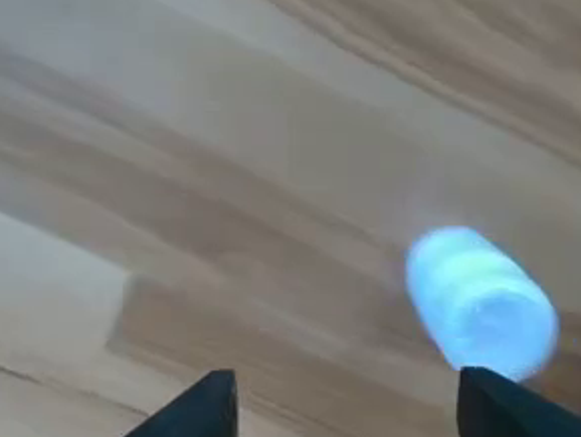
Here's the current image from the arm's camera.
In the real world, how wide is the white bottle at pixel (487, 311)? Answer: roughly 1.3 inches
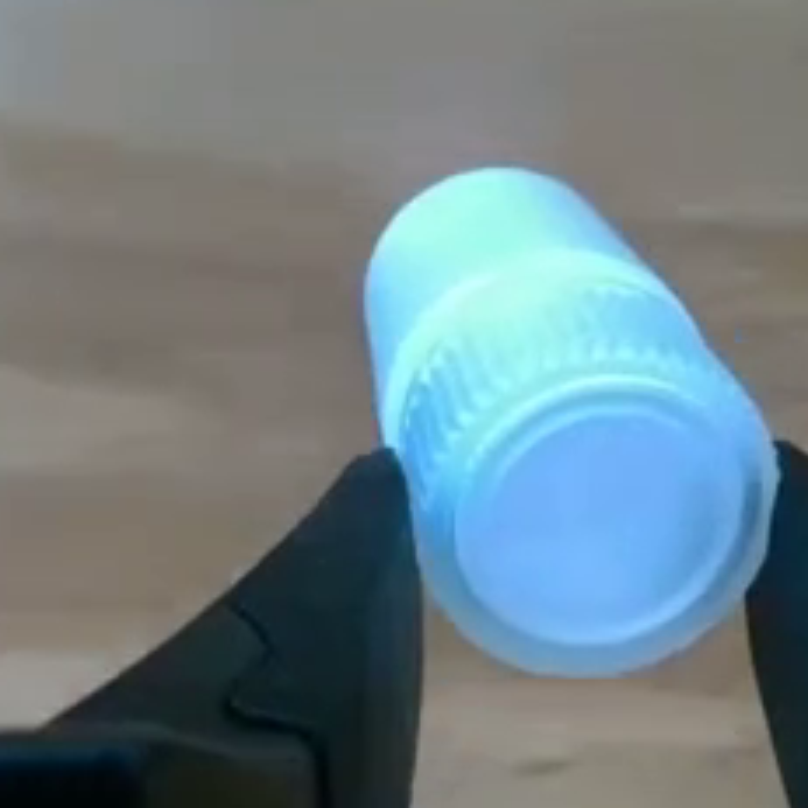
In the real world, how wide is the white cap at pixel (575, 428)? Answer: roughly 1.1 inches
